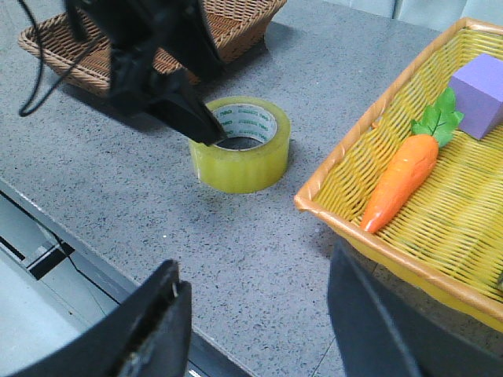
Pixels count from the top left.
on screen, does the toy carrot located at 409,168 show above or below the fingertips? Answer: Above.
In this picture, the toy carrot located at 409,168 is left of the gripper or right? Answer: Right.
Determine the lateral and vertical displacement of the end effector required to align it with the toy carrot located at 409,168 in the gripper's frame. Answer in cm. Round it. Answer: Right: 15cm, down: 5cm.
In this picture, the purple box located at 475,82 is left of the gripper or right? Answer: Right.
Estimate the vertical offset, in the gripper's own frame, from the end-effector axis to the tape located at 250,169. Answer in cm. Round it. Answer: Down: 6cm.
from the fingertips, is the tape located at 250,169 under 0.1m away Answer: No.
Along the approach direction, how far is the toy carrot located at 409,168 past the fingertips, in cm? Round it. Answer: Approx. 26cm.
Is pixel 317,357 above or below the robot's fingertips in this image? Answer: Below.
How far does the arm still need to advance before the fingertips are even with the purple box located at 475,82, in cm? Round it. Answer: Approx. 33cm.
